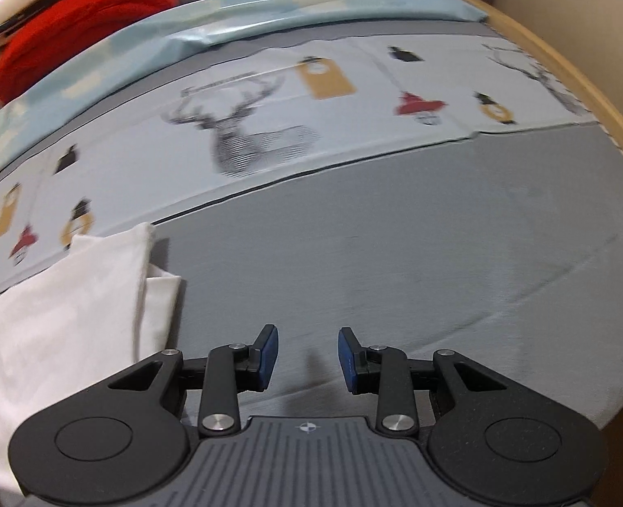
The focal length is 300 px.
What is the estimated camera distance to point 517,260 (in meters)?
0.26

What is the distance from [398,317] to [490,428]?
0.20 metres

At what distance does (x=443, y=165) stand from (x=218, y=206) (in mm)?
253

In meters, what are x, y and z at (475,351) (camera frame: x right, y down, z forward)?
(0.138, 0.081, 0.223)

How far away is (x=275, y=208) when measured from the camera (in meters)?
0.30

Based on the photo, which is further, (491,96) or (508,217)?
(491,96)

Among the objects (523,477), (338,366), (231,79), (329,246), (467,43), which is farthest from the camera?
(467,43)

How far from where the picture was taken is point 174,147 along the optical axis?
1.183 feet

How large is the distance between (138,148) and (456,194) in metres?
0.42

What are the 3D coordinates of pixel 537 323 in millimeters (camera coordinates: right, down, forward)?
(213, 64, 225)

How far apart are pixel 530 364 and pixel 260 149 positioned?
14.29 inches

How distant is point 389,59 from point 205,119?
317mm

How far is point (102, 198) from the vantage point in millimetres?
333

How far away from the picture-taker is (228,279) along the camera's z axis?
269 mm

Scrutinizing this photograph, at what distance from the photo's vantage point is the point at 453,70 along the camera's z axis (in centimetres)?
42.1

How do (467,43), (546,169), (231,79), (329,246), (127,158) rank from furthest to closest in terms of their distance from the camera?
(467,43) → (231,79) → (127,158) → (546,169) → (329,246)

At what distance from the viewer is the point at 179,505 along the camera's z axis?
0.107ft

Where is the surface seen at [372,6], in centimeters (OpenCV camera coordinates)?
(14.5, -58.8, 54.2)

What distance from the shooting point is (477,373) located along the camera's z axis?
0.07 meters

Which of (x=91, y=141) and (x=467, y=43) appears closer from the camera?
(x=91, y=141)

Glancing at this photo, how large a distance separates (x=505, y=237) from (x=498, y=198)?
0.170 feet

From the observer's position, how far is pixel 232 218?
0.30 meters
